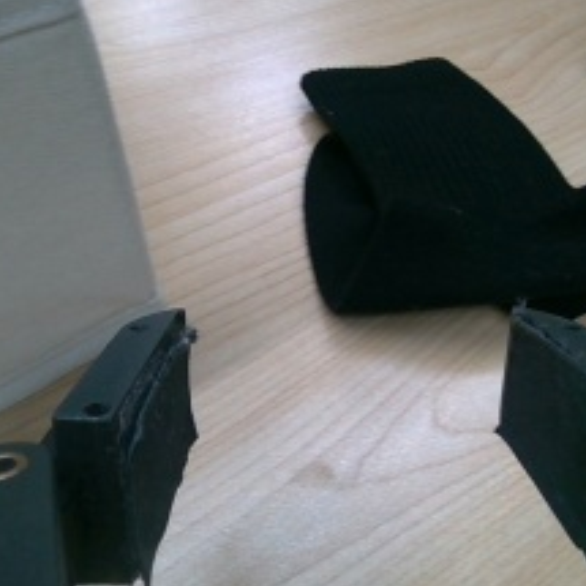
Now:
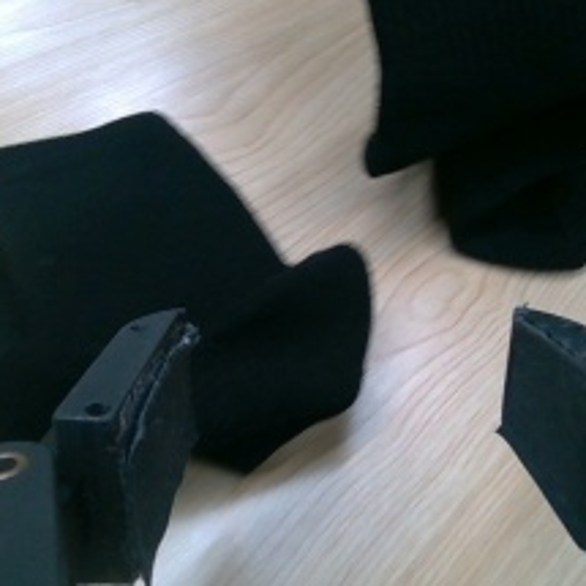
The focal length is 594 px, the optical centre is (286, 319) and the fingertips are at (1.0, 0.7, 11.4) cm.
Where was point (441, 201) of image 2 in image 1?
out of view
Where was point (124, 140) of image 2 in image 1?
[424, 75]
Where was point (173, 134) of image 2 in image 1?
[462, 76]
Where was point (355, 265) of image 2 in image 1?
out of view
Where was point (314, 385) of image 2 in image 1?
out of view
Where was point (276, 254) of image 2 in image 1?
[563, 178]
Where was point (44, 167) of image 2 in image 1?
[363, 87]
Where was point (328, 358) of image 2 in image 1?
out of view
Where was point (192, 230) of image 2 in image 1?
[494, 147]
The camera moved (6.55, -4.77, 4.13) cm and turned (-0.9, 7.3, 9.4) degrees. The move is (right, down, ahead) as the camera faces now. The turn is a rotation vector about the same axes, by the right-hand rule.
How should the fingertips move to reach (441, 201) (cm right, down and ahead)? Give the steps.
Match in image 1: out of view, so can't triangulate
Estimated depth: about 20.8 cm
Right of the camera = (x - centre x) * depth / focal length = (441 - 286) * 20.8 / 594 = 5.4 cm
Down from the camera = (y - centre y) * depth / focal length = (201 - 319) * 20.8 / 594 = -4.1 cm
Offset = (right, down, depth) - fingertips = (5.4, -4.1, 20.8) - (1.0, 0.7, 11.4) = (4.4, -4.8, 9.4) cm
Between the fingers? no
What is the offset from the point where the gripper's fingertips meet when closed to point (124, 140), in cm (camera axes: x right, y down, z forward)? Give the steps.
Match in image 1: (424, 75)
Lens distortion: small
Corrected for the turn = (424, 75) rotated by (0.9, -7.3, -9.4) degrees = (305, 55)
Shift in x = 305 - 124 = 181 px
Pixels from centre = 305 - 286 = 19 px
Depth = (focal length * move right - pixels from centre * move ahead) / shift = (594 * 6.55 - 19 * 4.13) / 181 = (3890.7 - 78.47) / 181 = 3812.23 / 181 = 21.1 cm
Right of the camera = (x - centre x) * depth / focal length = (124 - 286) * 21.1 / 594 = -5.8 cm
Down from the camera = (y - centre y) * depth / focal length = (140 - 319) * 21.1 / 594 = -6.4 cm
Offset = (right, down, depth) - fingertips = (-5.8, -6.4, 21.1) - (1.0, 0.7, 11.4) = (-6.8, -7.1, 9.7) cm
Between the fingers? no
